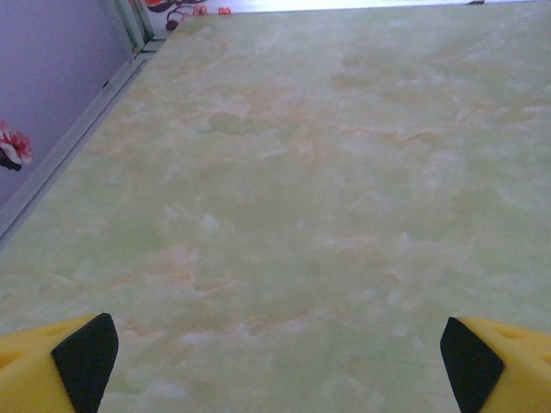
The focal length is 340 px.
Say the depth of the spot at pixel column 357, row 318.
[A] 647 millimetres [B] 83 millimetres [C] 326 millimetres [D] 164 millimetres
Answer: [D] 164 millimetres
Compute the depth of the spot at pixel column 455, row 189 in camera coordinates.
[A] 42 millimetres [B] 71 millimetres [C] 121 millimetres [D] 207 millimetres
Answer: [D] 207 millimetres
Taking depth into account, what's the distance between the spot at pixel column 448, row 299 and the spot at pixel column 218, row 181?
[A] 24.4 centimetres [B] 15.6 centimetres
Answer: [B] 15.6 centimetres
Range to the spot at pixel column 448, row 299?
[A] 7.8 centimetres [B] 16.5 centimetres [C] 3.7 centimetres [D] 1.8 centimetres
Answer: [B] 16.5 centimetres
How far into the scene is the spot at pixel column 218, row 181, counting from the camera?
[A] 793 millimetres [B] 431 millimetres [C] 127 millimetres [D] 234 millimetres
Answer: [D] 234 millimetres
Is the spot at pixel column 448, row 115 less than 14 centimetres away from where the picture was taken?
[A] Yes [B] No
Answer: [B] No
